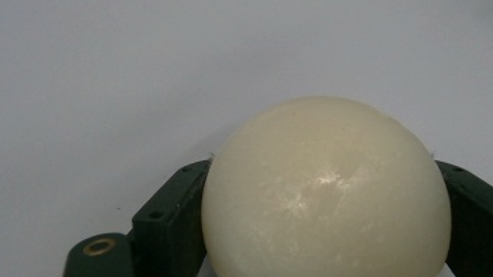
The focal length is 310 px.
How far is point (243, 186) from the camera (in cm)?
7.2
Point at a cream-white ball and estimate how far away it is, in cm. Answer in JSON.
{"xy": [327, 207], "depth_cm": 6.7}
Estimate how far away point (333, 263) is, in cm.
6.4
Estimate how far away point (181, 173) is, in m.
0.09
